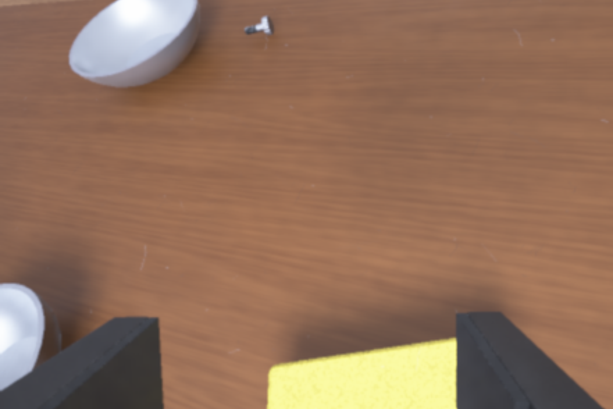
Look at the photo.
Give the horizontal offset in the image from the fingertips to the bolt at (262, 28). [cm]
6.2 cm left
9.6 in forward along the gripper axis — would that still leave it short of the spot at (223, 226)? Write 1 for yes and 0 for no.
0
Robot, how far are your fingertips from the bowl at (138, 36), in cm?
41.1 cm
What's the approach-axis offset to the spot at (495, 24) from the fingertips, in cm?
22.1 cm
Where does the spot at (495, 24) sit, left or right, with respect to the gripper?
Right
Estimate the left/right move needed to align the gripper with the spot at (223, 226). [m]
0.068 m left
